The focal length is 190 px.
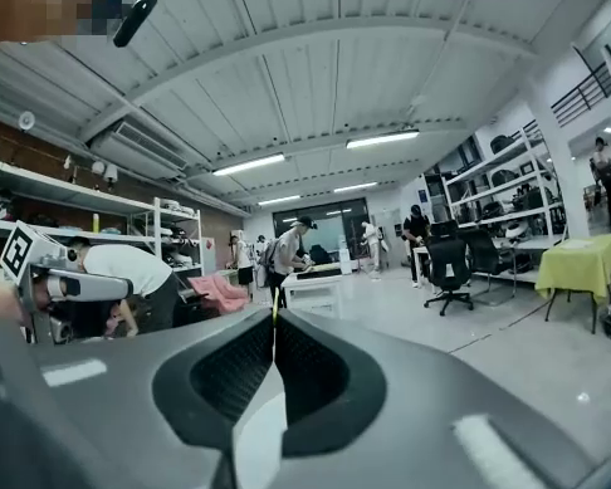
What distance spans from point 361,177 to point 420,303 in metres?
3.45

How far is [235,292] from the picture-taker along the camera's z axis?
2889 mm

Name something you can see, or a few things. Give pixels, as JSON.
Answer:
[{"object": "spoon", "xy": [274, 302]}]

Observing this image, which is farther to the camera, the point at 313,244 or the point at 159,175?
the point at 313,244

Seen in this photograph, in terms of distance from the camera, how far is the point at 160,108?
1.48 meters

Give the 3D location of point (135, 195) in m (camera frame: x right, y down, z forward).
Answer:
(-2.707, -0.717, 2.260)

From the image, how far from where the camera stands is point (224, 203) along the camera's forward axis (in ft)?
14.71

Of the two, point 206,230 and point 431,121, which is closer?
point 431,121

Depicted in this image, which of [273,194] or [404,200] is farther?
[404,200]

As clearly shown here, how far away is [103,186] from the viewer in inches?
64.57

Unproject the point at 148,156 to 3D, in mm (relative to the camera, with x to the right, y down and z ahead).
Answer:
(-2127, -1164, 1901)

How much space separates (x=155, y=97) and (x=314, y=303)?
2586 millimetres

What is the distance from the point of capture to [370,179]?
16.010 ft

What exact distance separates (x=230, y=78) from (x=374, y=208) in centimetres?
524.5

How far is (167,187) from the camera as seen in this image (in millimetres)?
2815

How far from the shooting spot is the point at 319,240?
550.7 cm

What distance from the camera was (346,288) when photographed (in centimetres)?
449.5

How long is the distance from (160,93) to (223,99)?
0.75 metres
